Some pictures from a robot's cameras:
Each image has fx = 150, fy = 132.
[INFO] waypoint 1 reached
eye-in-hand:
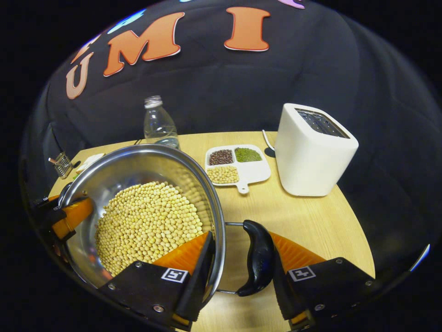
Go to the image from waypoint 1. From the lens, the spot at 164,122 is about 22.1 cm away.
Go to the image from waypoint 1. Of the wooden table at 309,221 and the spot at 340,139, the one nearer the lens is the spot at 340,139.
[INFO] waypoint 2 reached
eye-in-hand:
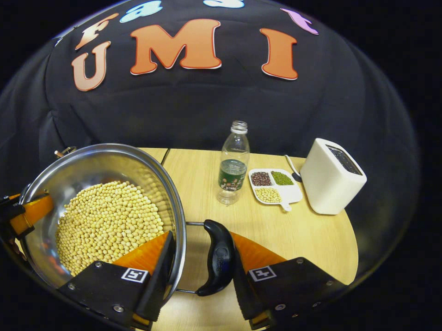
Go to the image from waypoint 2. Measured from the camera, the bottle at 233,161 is 27.8 cm away.
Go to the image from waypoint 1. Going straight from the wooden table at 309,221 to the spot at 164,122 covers 32.2 cm.
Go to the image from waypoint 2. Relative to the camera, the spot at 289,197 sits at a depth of 35.9 cm.
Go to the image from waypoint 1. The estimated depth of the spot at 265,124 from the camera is 55.1 cm.
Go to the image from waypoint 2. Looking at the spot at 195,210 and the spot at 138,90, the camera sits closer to the spot at 195,210.
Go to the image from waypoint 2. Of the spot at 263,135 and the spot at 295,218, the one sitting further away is the spot at 263,135.
